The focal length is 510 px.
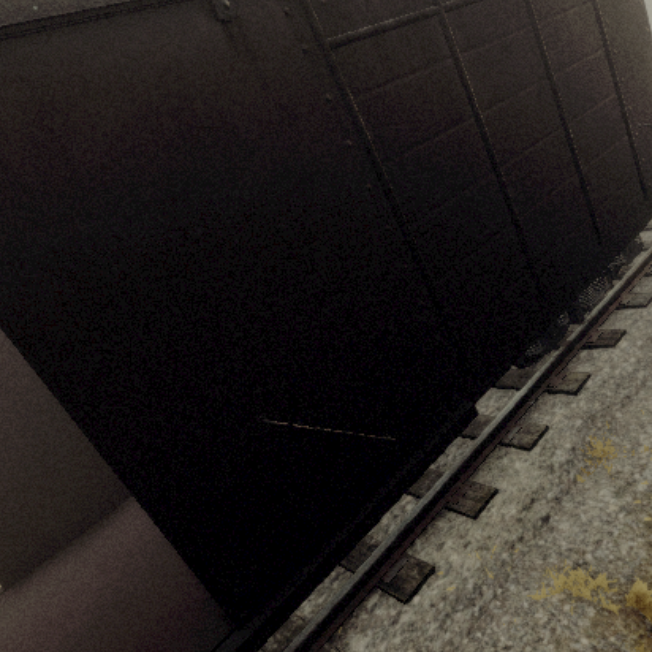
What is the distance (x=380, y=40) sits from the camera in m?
3.96

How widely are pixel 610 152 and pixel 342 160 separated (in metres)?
3.93

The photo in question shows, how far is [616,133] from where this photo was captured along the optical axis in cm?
583

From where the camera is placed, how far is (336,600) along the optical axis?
173 inches

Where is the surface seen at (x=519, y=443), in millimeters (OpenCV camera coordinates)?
(2158, 1304, 5302)

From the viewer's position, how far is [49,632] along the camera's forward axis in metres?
4.29

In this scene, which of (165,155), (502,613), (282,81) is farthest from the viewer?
(502,613)

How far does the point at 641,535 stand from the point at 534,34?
4.83 metres

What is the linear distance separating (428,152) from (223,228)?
194 cm

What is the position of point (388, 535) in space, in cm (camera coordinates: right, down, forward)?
(64, 205, 480)

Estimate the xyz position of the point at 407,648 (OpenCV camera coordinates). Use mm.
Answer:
(672, 2588, 3889)

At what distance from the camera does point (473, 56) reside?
453cm

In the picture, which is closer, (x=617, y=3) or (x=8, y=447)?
(x=8, y=447)

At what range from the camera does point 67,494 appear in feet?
19.0

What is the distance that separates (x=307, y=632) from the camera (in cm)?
424

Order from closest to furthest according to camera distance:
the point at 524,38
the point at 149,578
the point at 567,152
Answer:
1. the point at 149,578
2. the point at 524,38
3. the point at 567,152

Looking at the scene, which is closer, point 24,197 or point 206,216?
point 24,197

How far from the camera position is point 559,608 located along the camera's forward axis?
11.9ft

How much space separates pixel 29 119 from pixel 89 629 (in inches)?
142

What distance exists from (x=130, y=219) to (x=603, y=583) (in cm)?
413

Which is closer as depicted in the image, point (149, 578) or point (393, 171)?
point (393, 171)

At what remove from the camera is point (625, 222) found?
5.91 metres

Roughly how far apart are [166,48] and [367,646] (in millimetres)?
4527
